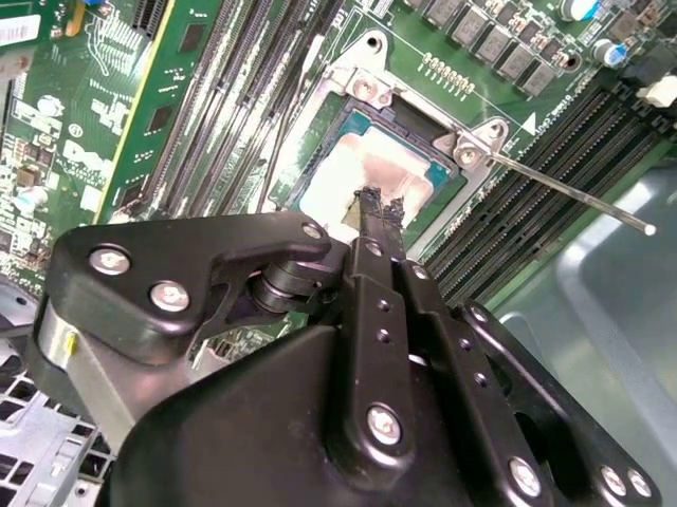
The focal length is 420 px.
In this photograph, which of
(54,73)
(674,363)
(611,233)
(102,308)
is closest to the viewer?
(102,308)

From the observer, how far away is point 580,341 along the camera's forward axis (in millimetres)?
161

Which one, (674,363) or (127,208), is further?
(127,208)

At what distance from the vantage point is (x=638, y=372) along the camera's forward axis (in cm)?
13.7

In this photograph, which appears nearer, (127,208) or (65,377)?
(65,377)

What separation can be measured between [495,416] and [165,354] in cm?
5.9

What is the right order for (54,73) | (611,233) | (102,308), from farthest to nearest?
(611,233) > (54,73) > (102,308)

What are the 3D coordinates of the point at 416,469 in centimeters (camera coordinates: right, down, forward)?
(1.3, 3.5, 6.6)

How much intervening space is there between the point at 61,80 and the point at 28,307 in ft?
0.479

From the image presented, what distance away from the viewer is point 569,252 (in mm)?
185

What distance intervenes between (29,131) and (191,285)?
143 millimetres

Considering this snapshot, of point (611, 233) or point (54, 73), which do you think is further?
point (611, 233)

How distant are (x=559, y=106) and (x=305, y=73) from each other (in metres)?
0.093

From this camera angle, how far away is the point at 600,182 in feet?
0.542

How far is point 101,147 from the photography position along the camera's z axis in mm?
168

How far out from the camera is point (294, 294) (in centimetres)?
11.1

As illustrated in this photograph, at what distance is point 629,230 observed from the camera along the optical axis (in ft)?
0.548

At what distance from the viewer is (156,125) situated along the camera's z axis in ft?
0.472

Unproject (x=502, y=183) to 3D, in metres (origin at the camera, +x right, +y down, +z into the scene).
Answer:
(0.067, -0.028, 0.169)

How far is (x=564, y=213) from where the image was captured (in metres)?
0.174

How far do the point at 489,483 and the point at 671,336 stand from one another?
0.111 m

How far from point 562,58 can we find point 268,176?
0.376 ft

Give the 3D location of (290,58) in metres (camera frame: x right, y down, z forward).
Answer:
(-0.016, -0.067, 0.146)
